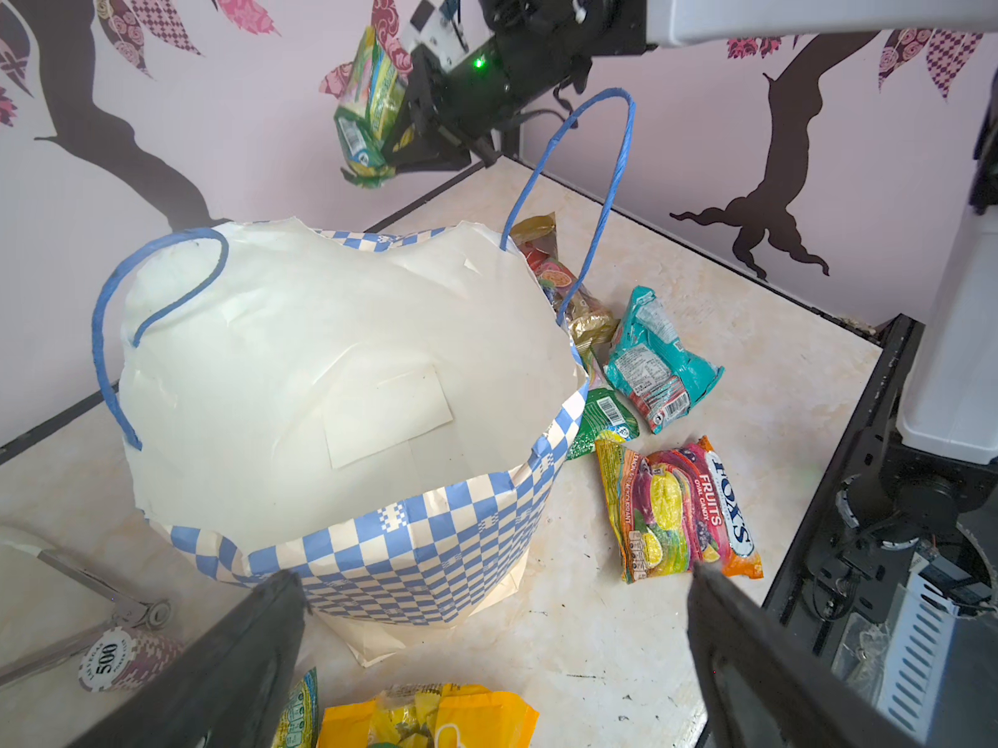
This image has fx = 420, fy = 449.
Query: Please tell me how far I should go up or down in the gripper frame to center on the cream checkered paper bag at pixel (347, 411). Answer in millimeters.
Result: Down 153 mm
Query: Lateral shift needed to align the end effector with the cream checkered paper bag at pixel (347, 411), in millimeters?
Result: Left 144 mm
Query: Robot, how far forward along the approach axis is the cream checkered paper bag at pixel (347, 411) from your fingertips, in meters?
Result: Approximately 0.30 m
